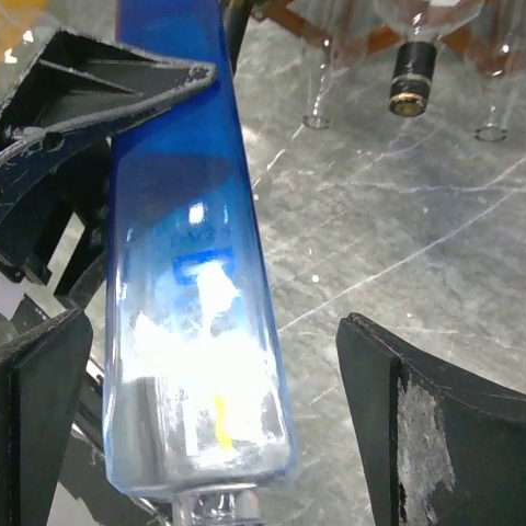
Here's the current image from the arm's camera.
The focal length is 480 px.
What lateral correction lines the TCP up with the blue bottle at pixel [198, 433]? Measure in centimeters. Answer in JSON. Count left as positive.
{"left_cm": 0.5}
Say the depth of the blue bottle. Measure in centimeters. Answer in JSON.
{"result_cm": 14.9}
